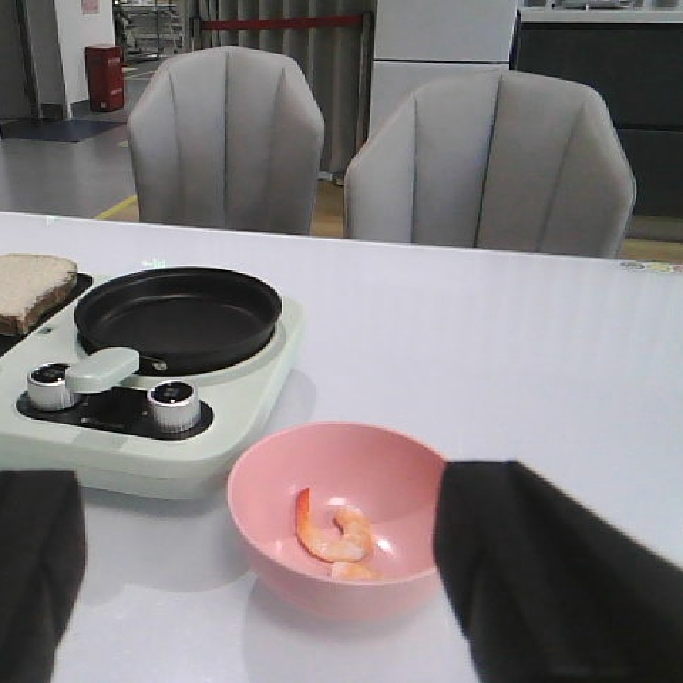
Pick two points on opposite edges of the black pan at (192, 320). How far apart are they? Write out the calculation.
True size: about 15.5 cm
Opposite edges: (76, 321), (275, 321)
Size in the image = 275 - 76 = 199 px
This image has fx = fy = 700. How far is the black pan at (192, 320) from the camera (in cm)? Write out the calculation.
Distance from the camera = focal length * true size / size in the image = 700 * 15.5 / 199 = 54.5 cm
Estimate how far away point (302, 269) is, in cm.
83.7
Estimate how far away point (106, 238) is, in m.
0.950
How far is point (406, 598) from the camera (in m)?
0.331
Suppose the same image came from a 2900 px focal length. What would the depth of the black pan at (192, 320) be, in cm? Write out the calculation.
Distance from the camera = focal length * true size / size in the image = 2900 * 15.5 / 199 = 225.9 cm
